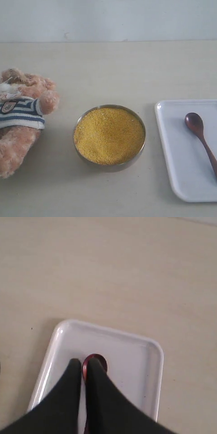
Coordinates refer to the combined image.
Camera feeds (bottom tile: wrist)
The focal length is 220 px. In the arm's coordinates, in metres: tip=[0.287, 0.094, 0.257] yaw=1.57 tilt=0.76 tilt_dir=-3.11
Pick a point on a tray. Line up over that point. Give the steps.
Tray: at (133, 357)
Going straight down, the gripper lands at: (88, 399)
Offset right in the picture: about 0.080 m
Offset up in the picture: about 0.070 m
Picture right, in the arm's axes = (cos(yaw), sin(yaw)) = (cos(1.57), sin(1.57)) = (0.001, 1.000)
Picture up, in the arm's axes = (-sin(yaw), cos(yaw)) = (-1.000, 0.001)
Move = offset right * picture right + offset up * picture up = 0.080 * (0.001, 1.000) + 0.070 * (-1.000, 0.001) = (-0.070, 0.080) m
New position = tip + move = (0.287, 0.094) + (-0.070, 0.080) = (0.217, 0.174) m
Length of the move = sqrt((-0.070)^2 + 0.080^2) = 0.106 m
Lined up before the move (within 0.02 m)? 0.106 >= 0.02, so no
